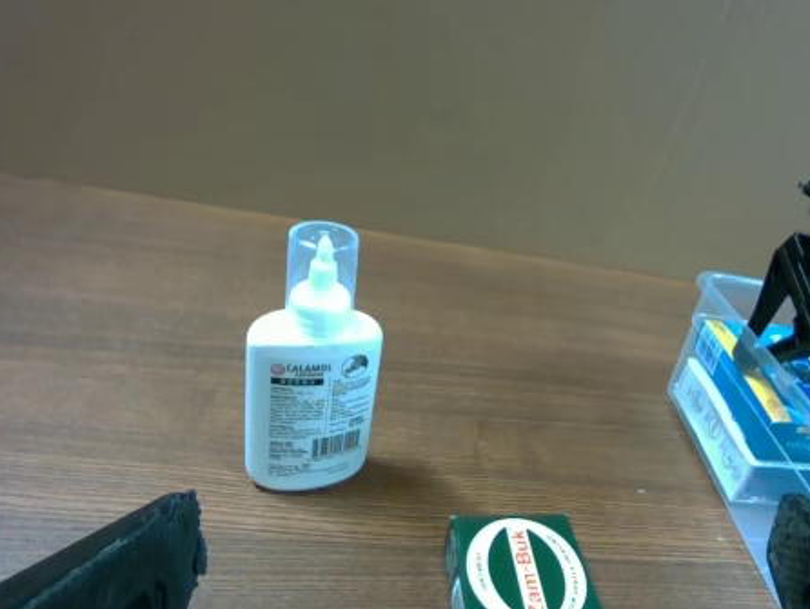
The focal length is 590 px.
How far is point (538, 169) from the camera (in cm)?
59.7
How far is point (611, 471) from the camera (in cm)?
37.7
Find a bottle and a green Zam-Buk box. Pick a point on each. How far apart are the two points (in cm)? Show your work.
Bottle: pixel (313, 340), depth: about 26.2 cm
Green Zam-Buk box: pixel (518, 575), depth: about 26.3 cm
Offset in the image plane: about 13.9 cm
Depth offset = 26.3 - 26.2 = 0.1 cm
Total distance = sqrt(offset in the image plane^2 + depth offset^2) = sqrt(13.9^2 + 0.1^2) = 13.9 cm
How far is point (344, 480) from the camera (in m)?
0.32
